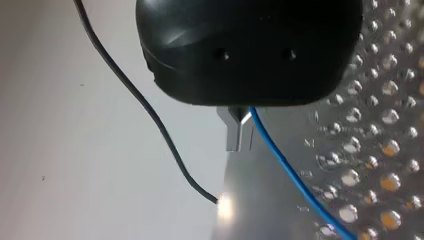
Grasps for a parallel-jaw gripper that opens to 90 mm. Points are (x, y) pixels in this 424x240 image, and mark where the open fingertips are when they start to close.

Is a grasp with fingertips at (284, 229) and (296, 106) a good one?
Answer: No

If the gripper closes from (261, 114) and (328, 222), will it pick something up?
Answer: Yes

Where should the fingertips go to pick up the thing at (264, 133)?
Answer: [[253, 108], [318, 216]]

